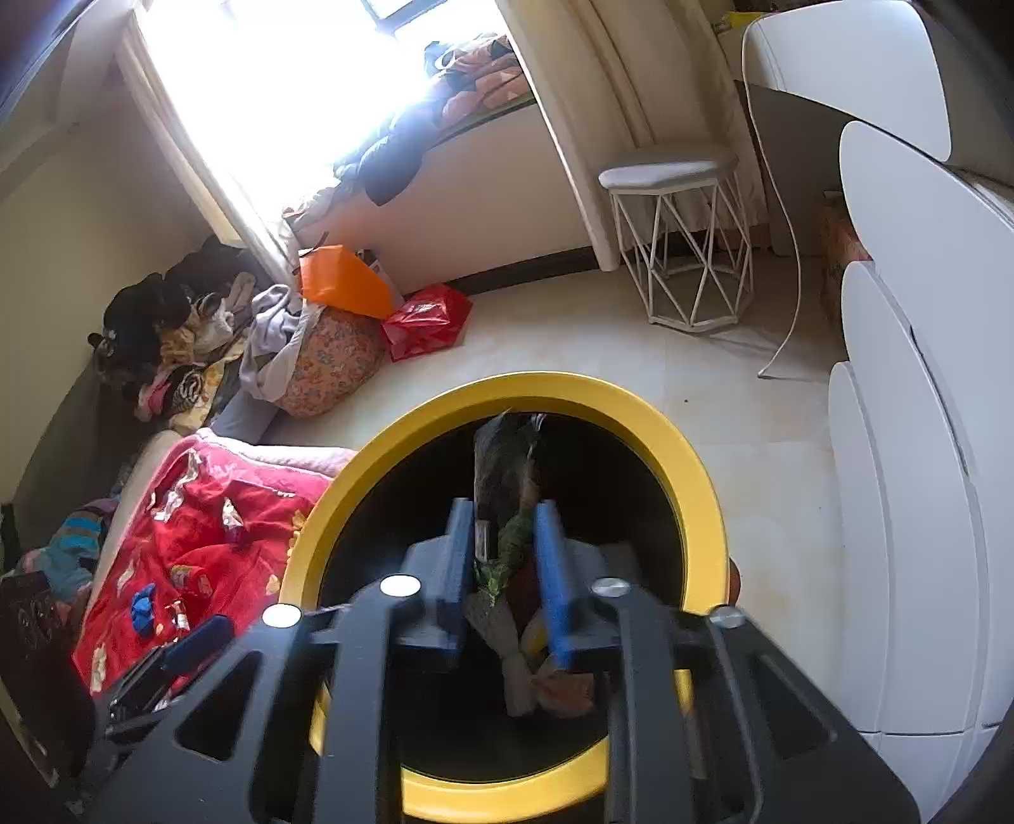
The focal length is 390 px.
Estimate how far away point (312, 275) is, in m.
1.296
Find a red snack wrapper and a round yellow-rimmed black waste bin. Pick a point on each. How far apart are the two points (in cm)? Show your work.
Red snack wrapper: pixel (431, 319), depth: about 140.8 cm
Round yellow-rimmed black waste bin: pixel (614, 438), depth: about 21.6 cm
Gap across the image: about 50.3 cm
Depth gap = 140.8 - 21.6 = 119.2 cm
Total distance = sqrt(gap across the image^2 + depth gap^2) = sqrt(50.3^2 + 119.2^2) = 129.4 cm
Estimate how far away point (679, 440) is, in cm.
17.3
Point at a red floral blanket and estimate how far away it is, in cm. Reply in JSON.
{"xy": [213, 533], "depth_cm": 34.8}
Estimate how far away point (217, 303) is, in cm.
138.8
